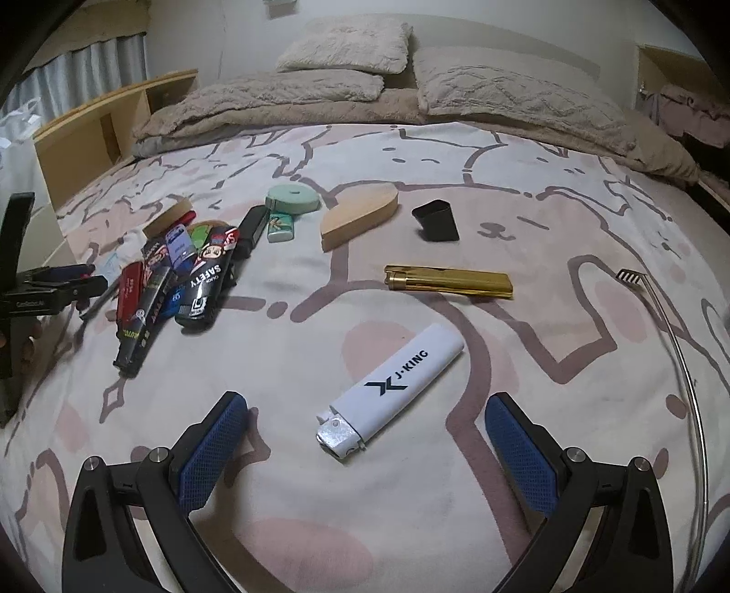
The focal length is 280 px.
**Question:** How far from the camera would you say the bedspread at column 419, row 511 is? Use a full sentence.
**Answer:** The photo places the bedspread at a depth of 82 mm.

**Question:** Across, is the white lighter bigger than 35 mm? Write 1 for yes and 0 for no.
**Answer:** 0

